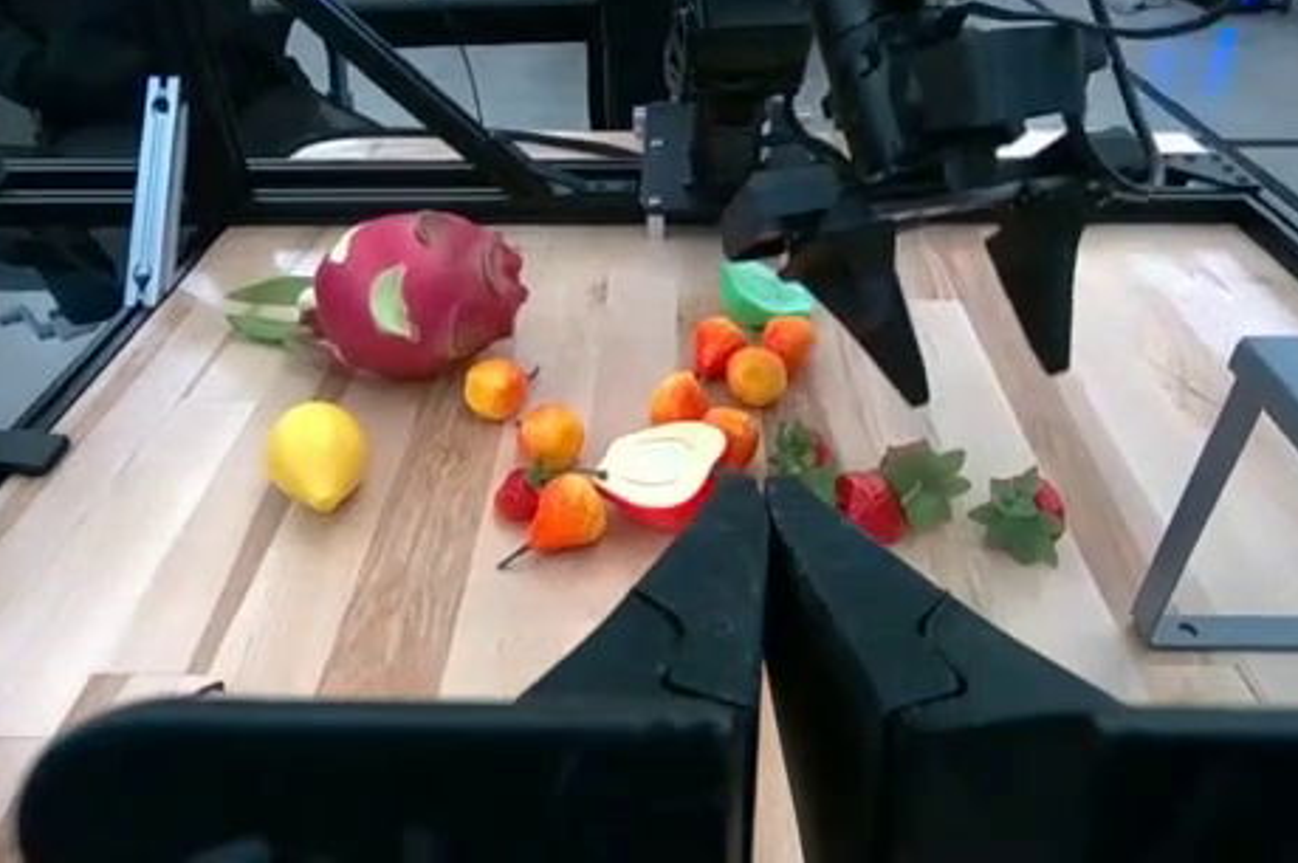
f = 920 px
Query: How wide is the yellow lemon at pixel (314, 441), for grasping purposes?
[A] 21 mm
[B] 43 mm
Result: [B]
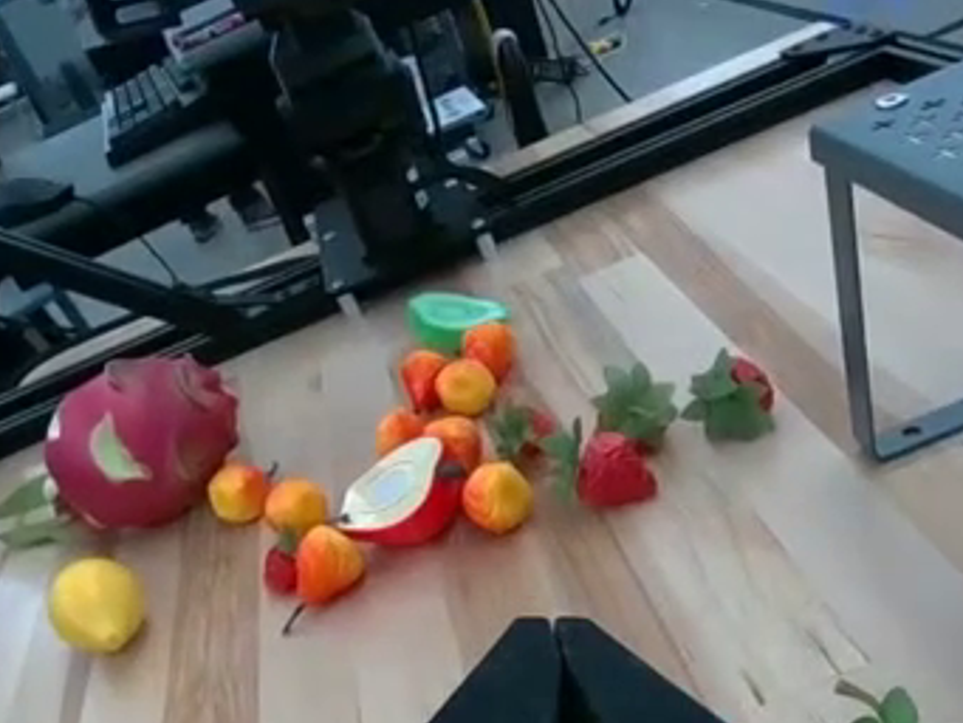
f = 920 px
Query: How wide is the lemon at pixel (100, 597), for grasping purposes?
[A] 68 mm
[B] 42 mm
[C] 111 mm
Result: [B]
